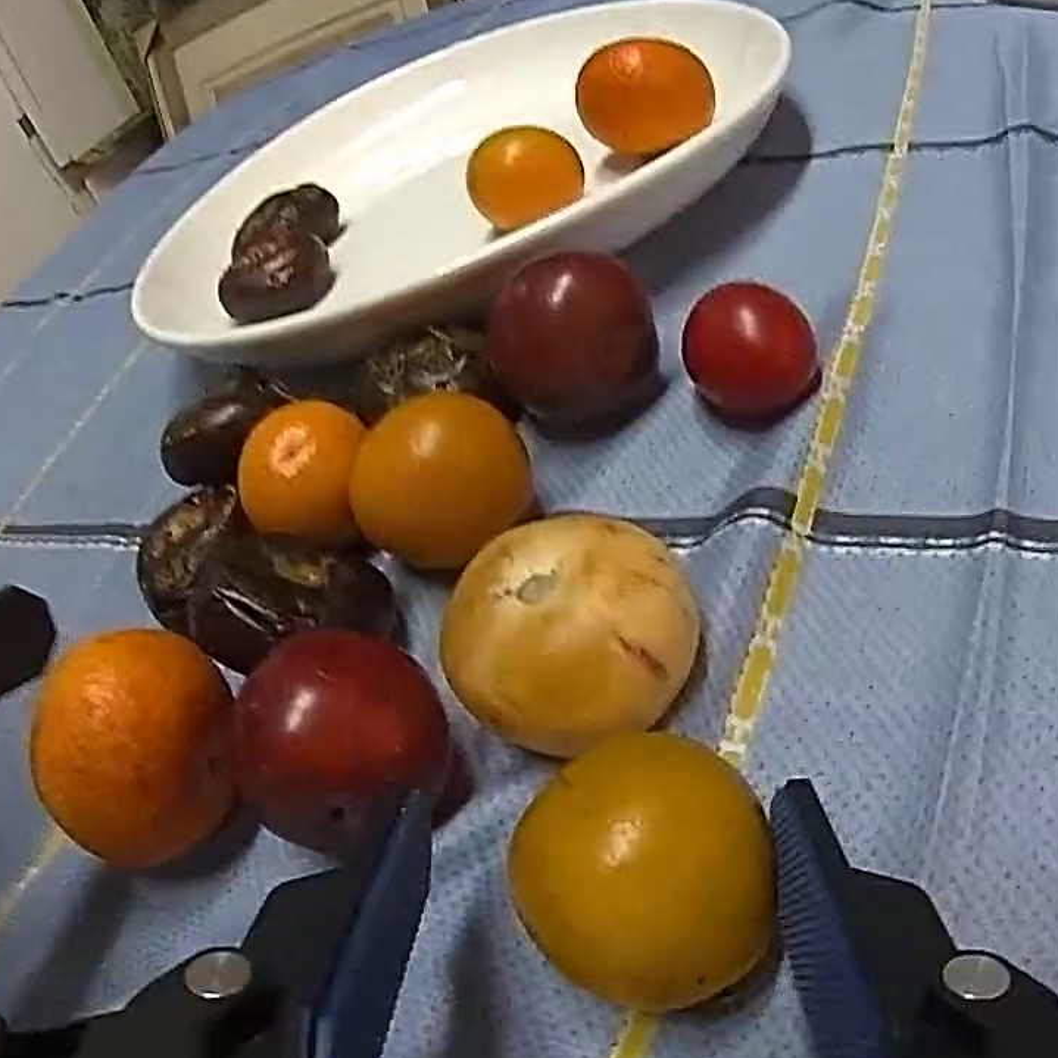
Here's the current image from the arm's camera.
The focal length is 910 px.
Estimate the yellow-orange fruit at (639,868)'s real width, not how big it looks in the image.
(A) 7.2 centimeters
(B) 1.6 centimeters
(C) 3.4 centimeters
C
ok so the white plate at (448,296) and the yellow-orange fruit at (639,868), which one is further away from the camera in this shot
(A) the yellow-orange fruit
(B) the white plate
B
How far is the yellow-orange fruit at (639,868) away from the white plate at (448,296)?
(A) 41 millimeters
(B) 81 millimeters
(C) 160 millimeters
C
